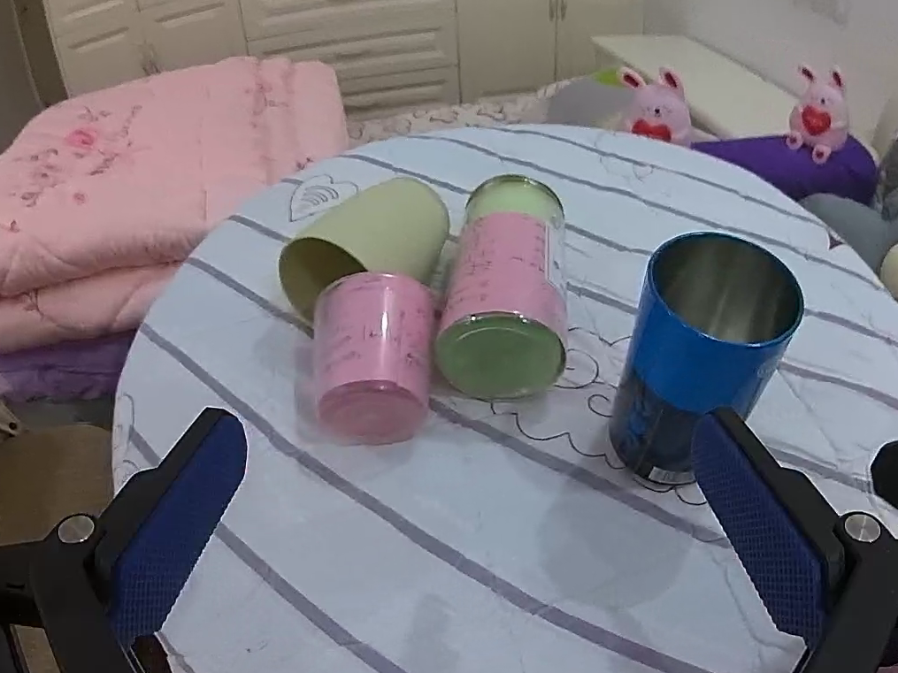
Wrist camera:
Figure out the length of the pink cup seen at (371, 318).
[1] 8.7 centimetres
[2] 14.2 centimetres
1
Kindly provide the distance between the pink quilt seen at (61, 243) and the blue-and-black cup seen at (720, 307).
[1] 316.0 centimetres
[2] 170.5 centimetres
[3] 92.0 centimetres
[4] 585.8 centimetres
3
Edge to edge, how wide is the pink cup seen at (371, 318)?
[1] 3.7 centimetres
[2] 5.7 centimetres
2
Estimate the distance between the camera and the pink quilt.
[1] 71.7 centimetres
[2] 15.8 centimetres
[3] 26.2 centimetres
[4] 43.3 centimetres
1
What's the distance between the pale green cup seen at (390, 227) and the pink cup seen at (371, 318)?
[1] 15.6 centimetres
[2] 7.3 centimetres
2
